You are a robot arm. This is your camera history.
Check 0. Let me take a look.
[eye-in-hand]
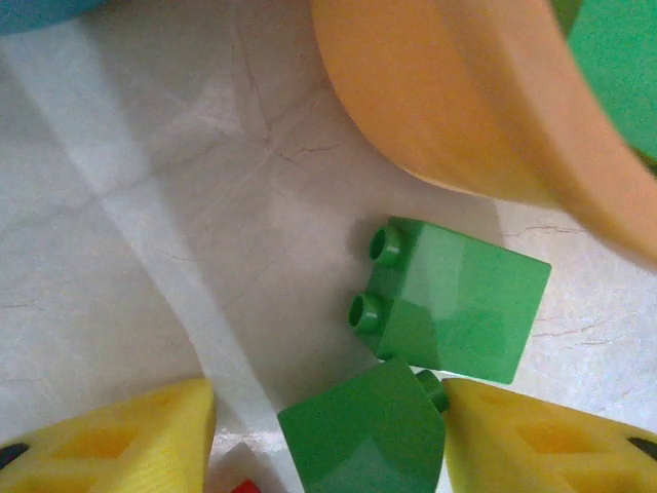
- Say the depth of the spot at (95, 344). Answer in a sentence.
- In camera coordinates, the spot at (95, 344) has a depth of 9 centimetres.
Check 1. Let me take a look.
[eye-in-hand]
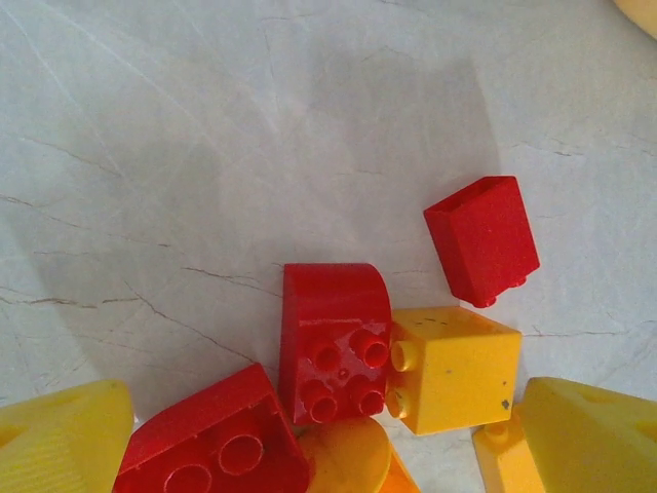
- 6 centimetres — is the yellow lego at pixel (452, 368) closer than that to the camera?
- no
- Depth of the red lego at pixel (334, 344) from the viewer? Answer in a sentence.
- The estimated depth of the red lego at pixel (334, 344) from the camera is 12 centimetres.
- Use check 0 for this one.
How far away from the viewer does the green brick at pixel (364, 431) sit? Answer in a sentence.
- The camera is separated from the green brick at pixel (364, 431) by 8 centimetres.
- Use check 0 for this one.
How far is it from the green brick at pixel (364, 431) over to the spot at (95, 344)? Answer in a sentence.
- From the green brick at pixel (364, 431) to the spot at (95, 344) it is 6 centimetres.
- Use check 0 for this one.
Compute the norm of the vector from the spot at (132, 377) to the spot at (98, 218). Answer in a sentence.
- The direct distance between the spot at (132, 377) and the spot at (98, 218) works out to 4 centimetres.
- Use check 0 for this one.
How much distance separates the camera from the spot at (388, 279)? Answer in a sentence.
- The image puts the spot at (388, 279) at a depth of 9 centimetres.
